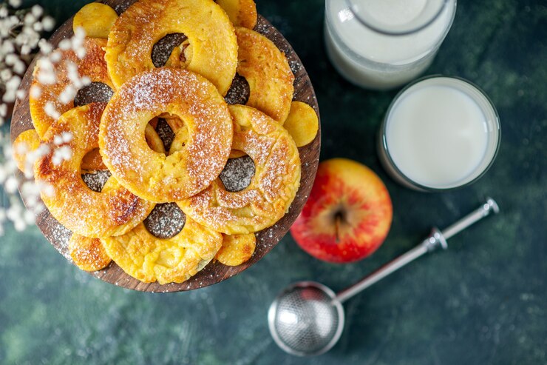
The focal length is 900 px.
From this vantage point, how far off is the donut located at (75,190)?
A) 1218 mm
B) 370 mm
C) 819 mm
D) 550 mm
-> D
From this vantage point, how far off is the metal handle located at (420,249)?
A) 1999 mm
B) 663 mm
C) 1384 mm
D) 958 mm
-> B
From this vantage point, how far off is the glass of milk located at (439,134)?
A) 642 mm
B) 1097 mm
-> A
